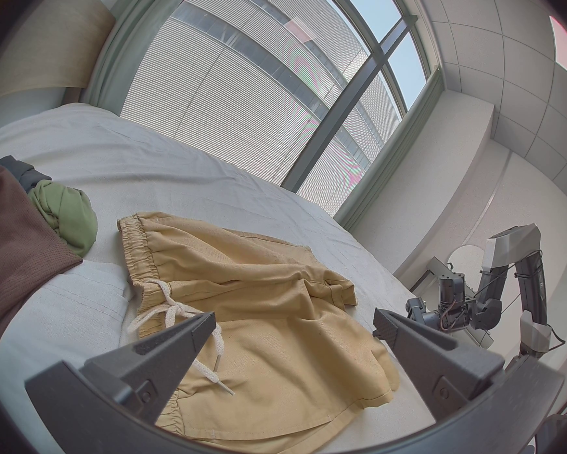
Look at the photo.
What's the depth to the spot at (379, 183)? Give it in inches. 70.8 inches
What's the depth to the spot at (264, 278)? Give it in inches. 8.6 inches
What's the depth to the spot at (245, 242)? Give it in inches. 11.6 inches
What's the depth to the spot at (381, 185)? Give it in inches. 71.9 inches
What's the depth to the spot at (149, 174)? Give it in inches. 13.3 inches
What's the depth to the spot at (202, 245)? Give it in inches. 8.4 inches
